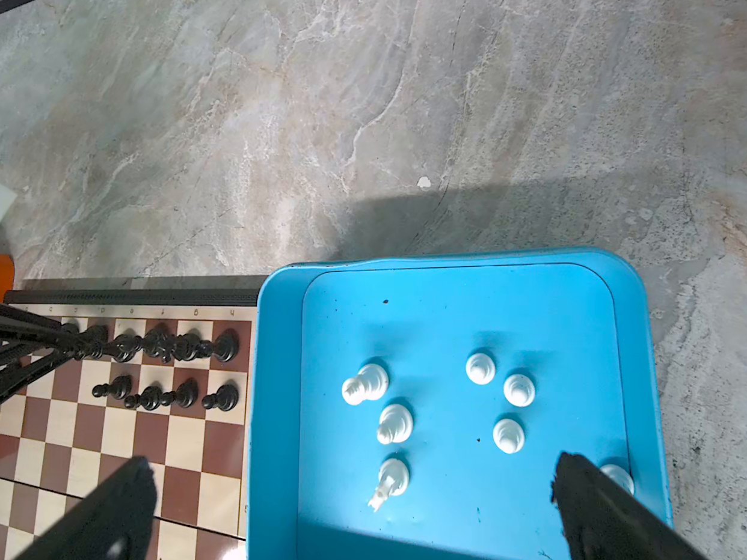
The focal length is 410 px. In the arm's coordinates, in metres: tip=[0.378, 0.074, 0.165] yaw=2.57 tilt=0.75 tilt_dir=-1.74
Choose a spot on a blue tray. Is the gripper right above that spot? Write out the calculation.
Blue tray: at (462, 544)
Going straight down, the gripper lands at: (439, 395)
Offset right in the picture ≈ 0.008 m
Offset up in the picture ≈ -0.072 m
Picture right, in the arm's axes = (cos(yaw), sin(yaw)) = (cos(2.57), sin(2.57)) = (-0.841, 0.541)
Picture up, in the arm's axes = (-sin(yaw), cos(yaw)) = (-0.541, -0.841)
Move = offset right * picture right + offset up * picture up = 0.008 * (-0.841, 0.541) + (-0.072) * (-0.541, -0.841) = (0.032, 0.065) m
Target = tip + move = (0.378, 0.074) + (0.032, 0.065) = (0.410, 0.139) m
Distance to move = sqrt(0.032^2 + 0.065^2) = 0.072 m
Lined up (within 0.02 m)? 0.072 >= 0.02, so no
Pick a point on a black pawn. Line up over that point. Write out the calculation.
Black pawn: at (225, 396)
Going straight down, the gripper lands at: (439, 395)
Offset right in the picture ≈ -0.135 m
Offset up in the picture ≈ -0.003 m
Picture right, in the arm's axes = (cos(yaw), sin(yaw)) = (cos(2.57), sin(2.57)) = (-0.841, 0.541)
Picture up, in the arm's axes = (-sin(yaw), cos(yaw)) = (-0.541, -0.841)
Move = offset right * picture right + offset up * picture up = -0.135 * (-0.841, 0.541) + (-0.003) * (-0.541, -0.841) = (0.115, -0.071) m
Target = tip + move = (0.378, 0.074) + (0.115, -0.071) = (0.493, 0.003) m
Distance to move = sqrt(0.115^2 + (-0.071)^2) = 0.135 m
Lined up to begin with (within 0.02 m)? 0.135 >= 0.02, so no
